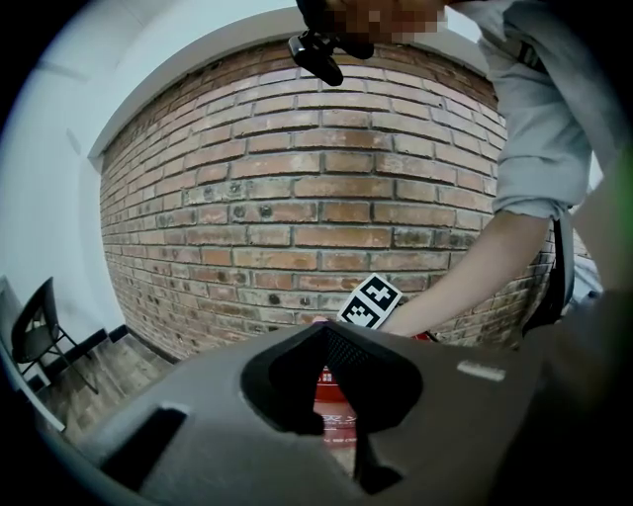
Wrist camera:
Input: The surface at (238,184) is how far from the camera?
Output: 0.342m
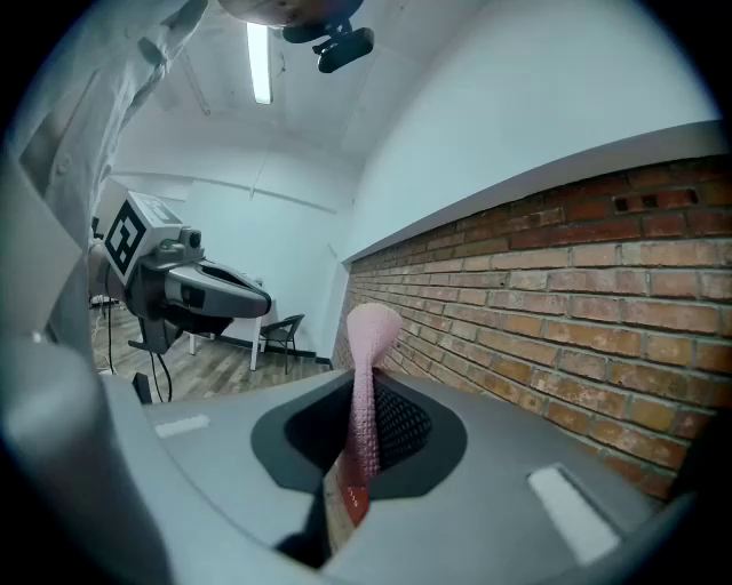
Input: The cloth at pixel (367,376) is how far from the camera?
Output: 0.098m
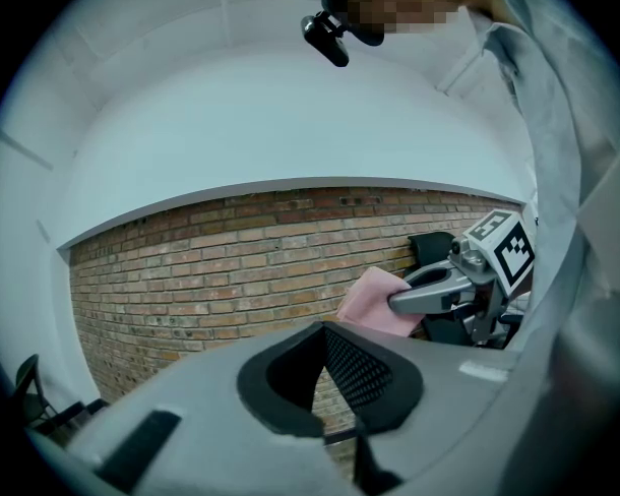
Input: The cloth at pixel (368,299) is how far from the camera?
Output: 0.175m
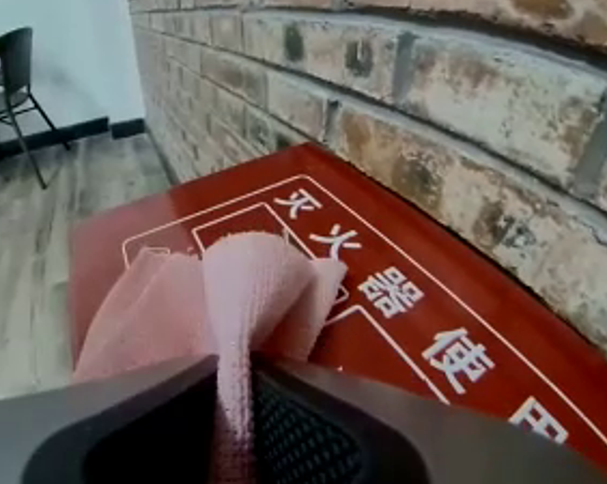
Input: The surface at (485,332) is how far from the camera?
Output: 0.129m
